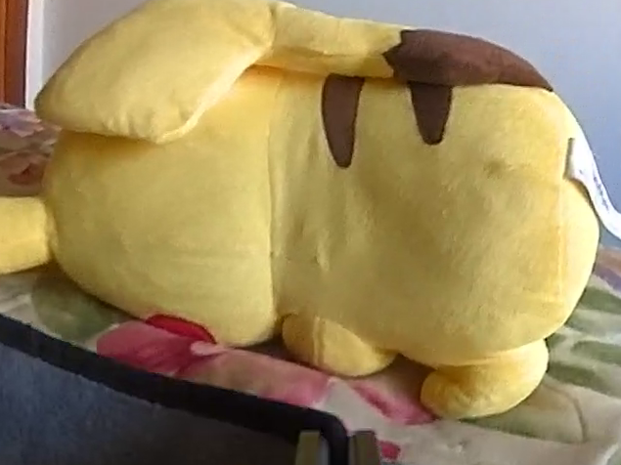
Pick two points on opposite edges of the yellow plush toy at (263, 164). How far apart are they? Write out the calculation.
True span: about 21.9 cm
Edge pixels: (218, 340), (304, 10)
Span in the image = sqrt((304 - 218)^2 + (340 - 10)^2) = 341 px
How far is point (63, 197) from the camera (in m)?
0.459
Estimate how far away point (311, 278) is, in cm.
44.2
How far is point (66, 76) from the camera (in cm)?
42.9
